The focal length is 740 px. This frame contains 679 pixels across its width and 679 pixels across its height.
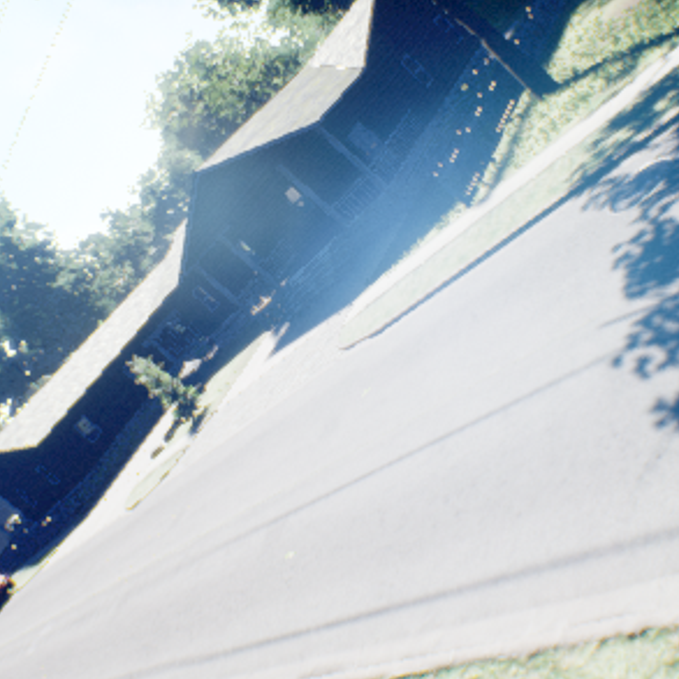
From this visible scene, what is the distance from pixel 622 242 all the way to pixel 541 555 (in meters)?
5.02

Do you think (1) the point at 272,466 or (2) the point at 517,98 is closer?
(1) the point at 272,466

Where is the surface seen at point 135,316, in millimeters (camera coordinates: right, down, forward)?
(-14493, -1866, 51916)

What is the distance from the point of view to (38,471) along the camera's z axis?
1825 inches

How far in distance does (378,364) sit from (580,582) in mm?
9457

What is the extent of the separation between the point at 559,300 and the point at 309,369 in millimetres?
10899

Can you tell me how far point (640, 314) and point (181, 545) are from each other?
13775 mm

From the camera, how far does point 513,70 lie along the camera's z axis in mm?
20550

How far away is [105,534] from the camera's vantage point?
1205 inches

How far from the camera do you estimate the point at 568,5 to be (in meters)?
28.6

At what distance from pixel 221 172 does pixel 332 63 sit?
24.6 feet

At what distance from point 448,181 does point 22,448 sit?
113ft

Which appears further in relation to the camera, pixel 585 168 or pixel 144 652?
pixel 144 652

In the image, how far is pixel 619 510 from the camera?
23.5 feet

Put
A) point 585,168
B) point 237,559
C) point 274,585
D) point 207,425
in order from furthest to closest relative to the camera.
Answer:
point 207,425 → point 237,559 → point 585,168 → point 274,585

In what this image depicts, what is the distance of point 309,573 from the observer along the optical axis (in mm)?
11806

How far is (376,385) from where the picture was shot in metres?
15.3

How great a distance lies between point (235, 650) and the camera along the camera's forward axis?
39.9ft

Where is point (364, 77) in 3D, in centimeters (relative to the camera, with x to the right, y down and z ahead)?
(99, -1047, 2831)

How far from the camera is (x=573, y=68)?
19987mm

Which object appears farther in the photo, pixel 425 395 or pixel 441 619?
pixel 425 395

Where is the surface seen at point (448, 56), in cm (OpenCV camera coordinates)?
(487, -1279, 3212)

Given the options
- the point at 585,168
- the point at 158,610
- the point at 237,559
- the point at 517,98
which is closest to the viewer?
the point at 585,168
